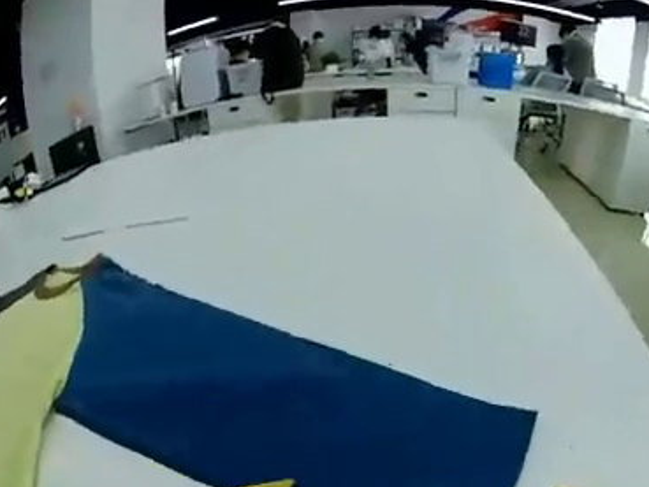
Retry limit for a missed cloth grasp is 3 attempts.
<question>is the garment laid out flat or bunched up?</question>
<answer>laid out flat</answer>
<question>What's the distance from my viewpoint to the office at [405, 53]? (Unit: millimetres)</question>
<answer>Somewhere near 5213 millimeters.</answer>
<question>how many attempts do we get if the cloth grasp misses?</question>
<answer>The limit is 3 attempts.</answer>
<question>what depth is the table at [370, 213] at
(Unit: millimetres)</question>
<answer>The table at [370, 213] sits about 401 millimeters away.</answer>
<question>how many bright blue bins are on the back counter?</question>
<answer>one</answer>
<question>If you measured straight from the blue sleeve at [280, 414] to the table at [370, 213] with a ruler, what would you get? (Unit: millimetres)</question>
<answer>Looks like 262 millimeters.</answer>
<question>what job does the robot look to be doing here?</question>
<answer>probably folding or flattening a garment</answer>
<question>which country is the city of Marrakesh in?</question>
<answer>Marrakesh is in Morocco.</answer>
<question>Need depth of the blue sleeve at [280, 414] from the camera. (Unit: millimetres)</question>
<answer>About 181 millimeters from the camera.</answer>
